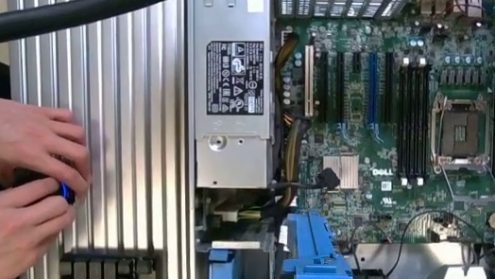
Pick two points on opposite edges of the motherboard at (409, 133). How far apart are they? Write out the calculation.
Physical size ≈ 25.9 cm
Edge pixels: (404, 14), (413, 215)
Size in pixels = √((413 − 404)² + (215 − 14)²) = 201 px
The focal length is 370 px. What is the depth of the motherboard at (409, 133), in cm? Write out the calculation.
Depth = focal length × physical size / size in pixels = 370 × 25.9 / 201 = 47.7 cm
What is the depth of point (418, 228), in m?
0.490
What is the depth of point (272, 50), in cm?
36.8
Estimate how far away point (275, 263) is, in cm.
42.6
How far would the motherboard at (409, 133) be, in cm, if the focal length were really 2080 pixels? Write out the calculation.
Depth = focal length × physical size / size in pixels = 2080 × 25.9 / 201 = 268.0 cm
